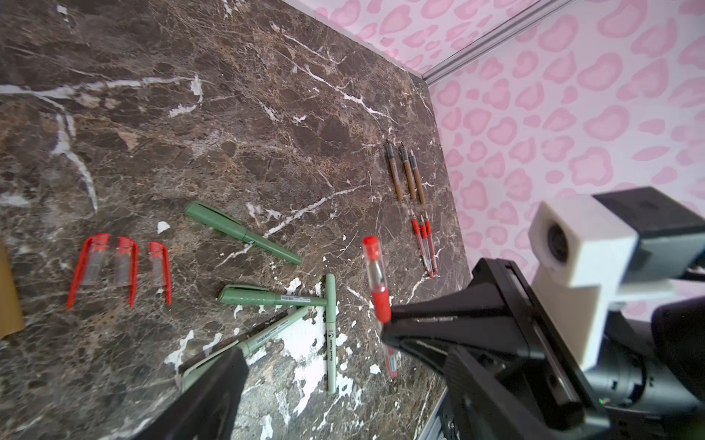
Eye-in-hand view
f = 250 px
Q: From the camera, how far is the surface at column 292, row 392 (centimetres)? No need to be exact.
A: 28 cm or so.
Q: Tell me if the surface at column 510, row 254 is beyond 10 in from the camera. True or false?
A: true
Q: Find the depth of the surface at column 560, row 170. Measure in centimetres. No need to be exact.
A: 64 cm.
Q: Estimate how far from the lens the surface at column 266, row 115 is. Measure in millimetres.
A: The surface at column 266, row 115 sits about 316 mm away.
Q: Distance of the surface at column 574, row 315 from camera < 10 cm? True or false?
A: false
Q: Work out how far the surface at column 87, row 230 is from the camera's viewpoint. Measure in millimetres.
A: It's roughly 185 mm from the lens.
